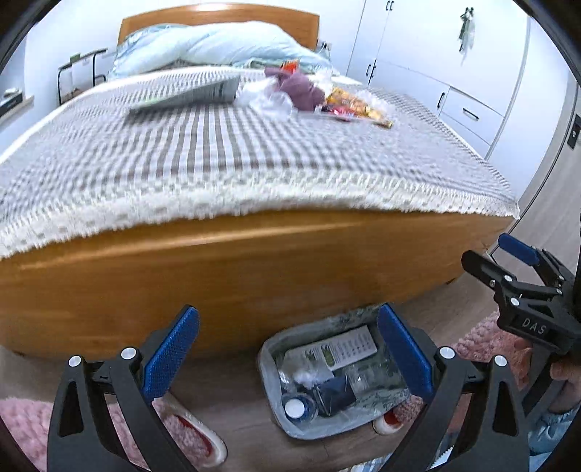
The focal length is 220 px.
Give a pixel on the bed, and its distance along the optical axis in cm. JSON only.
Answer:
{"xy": [218, 269], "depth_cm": 17.9}

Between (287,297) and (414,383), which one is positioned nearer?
(414,383)

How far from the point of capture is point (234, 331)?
294 mm

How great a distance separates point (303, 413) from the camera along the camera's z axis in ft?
1.091

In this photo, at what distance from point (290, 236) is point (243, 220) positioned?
4.0cm

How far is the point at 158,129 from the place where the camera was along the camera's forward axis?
196mm

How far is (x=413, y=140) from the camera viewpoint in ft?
1.180

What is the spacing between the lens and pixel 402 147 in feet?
0.970

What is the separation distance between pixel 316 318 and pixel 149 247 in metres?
0.287

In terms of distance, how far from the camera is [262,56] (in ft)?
2.779

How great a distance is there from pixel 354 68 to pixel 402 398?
8.139 feet

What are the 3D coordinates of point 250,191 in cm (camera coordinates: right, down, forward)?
(-2.7, -3.9, 16.0)

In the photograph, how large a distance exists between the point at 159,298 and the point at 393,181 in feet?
0.847

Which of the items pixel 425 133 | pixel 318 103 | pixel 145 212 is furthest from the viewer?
pixel 425 133

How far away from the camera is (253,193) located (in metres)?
0.160

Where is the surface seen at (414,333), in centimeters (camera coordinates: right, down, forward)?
(5.4, 3.8, 7.8)

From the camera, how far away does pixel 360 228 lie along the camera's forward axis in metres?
0.198

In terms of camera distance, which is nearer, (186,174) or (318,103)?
(186,174)
